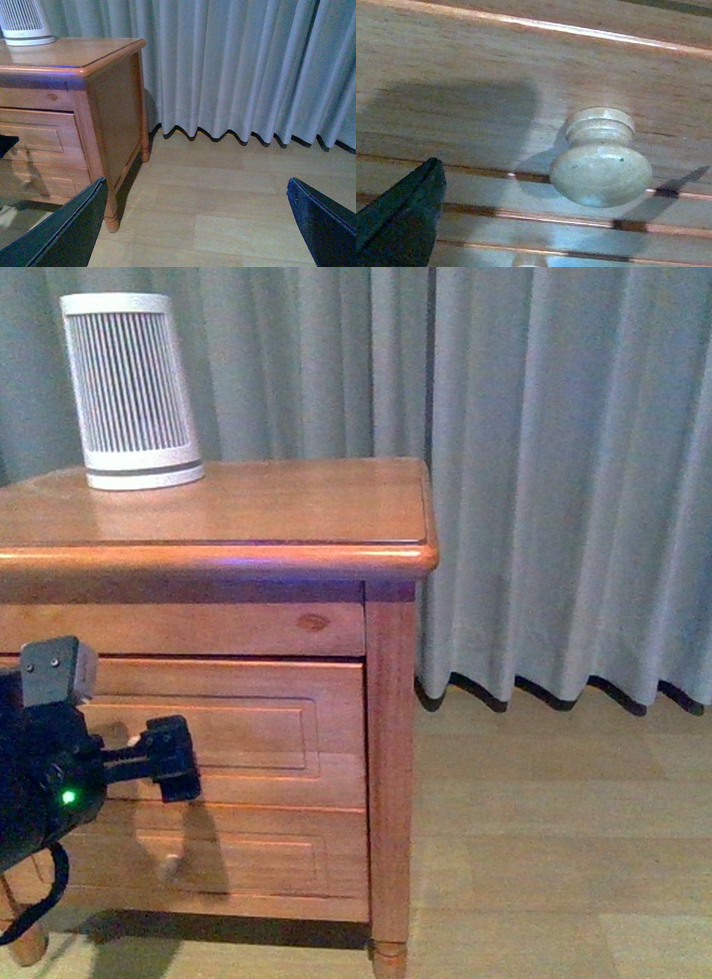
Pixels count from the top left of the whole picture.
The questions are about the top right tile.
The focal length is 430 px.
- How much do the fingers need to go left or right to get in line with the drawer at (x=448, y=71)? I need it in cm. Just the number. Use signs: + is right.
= -3.5
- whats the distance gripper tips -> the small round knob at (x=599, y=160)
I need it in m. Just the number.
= 0.013
